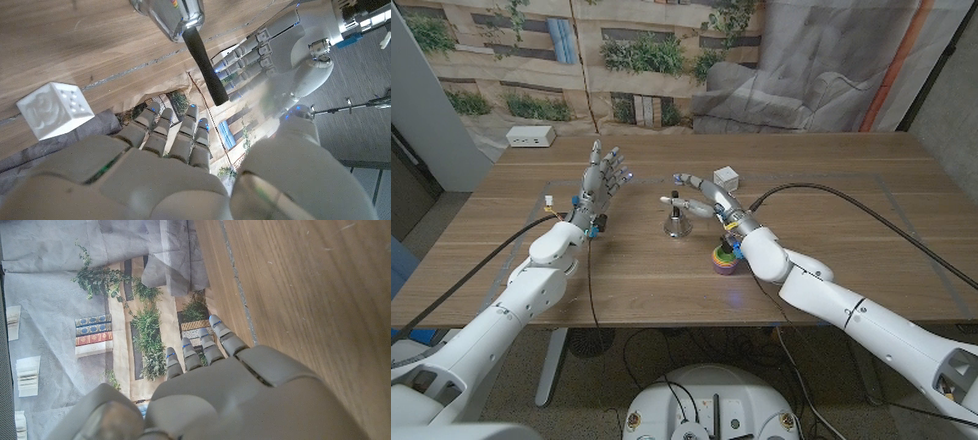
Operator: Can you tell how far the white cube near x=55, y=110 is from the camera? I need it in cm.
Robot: approx. 19.4 cm
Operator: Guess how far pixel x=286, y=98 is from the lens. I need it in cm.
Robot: approx. 29.5 cm
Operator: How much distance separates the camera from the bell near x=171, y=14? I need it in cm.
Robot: approx. 13.7 cm
